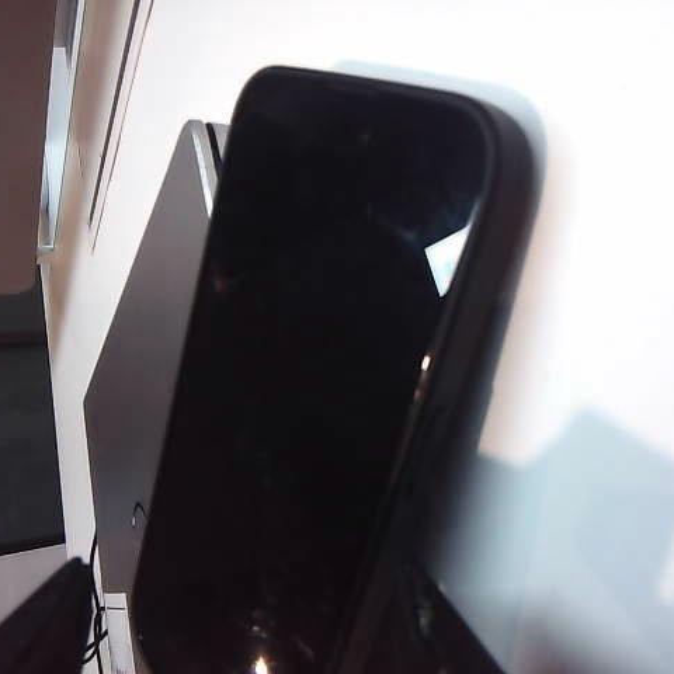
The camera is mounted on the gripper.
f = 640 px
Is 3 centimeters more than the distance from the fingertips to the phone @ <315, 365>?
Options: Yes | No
No
